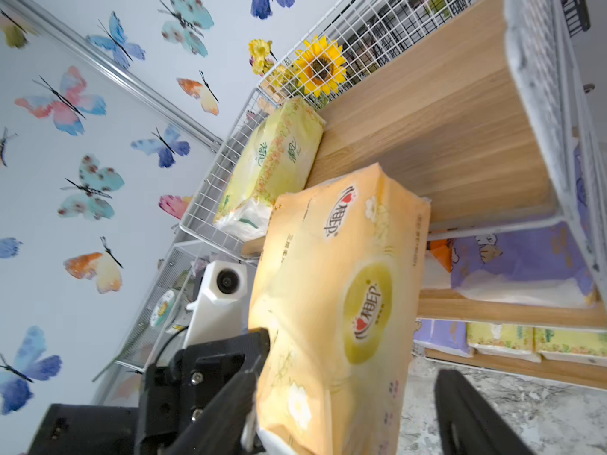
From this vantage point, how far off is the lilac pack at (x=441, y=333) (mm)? about 451 mm
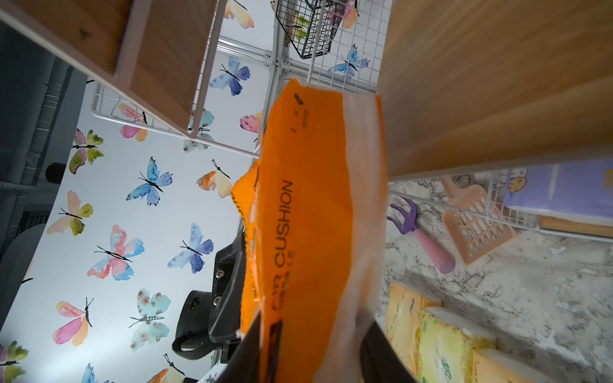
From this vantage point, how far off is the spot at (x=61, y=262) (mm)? about 588 mm
